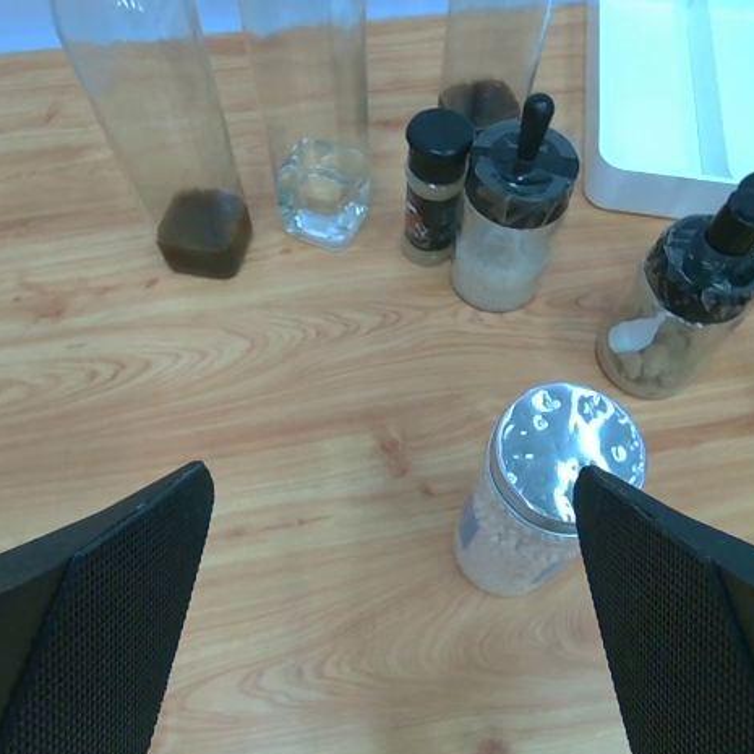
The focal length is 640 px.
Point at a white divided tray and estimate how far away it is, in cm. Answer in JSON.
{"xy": [707, 89], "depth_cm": 52.7}
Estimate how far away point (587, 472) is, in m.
0.141
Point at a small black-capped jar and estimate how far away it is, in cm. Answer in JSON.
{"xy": [438, 133], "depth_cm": 36.6}
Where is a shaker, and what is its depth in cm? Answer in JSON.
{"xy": [524, 166], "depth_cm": 34.7}
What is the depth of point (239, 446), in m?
0.390
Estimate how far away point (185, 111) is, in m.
0.332
